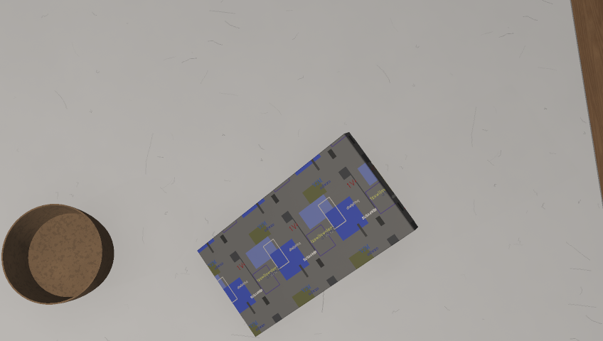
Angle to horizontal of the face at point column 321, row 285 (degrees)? 31
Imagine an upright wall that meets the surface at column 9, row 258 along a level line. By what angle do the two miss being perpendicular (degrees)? 88
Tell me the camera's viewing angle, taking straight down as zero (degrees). 9
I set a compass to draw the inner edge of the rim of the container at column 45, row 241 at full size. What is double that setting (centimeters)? 7.8
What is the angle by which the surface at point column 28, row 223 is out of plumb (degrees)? 4
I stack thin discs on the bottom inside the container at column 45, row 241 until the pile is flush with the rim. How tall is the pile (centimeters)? 4.2
